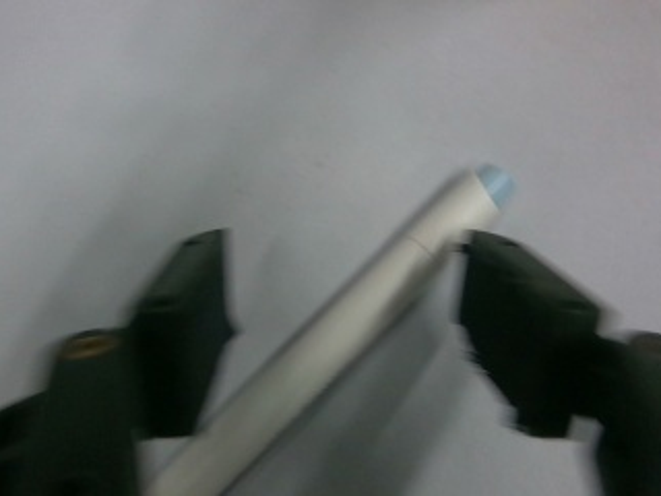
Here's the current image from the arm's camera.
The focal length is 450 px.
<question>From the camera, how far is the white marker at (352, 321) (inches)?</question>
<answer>Approximately 4.3 inches</answer>
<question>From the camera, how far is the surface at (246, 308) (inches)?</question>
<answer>Approximately 4.6 inches</answer>
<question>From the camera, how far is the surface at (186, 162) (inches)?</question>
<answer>Approximately 4.8 inches</answer>
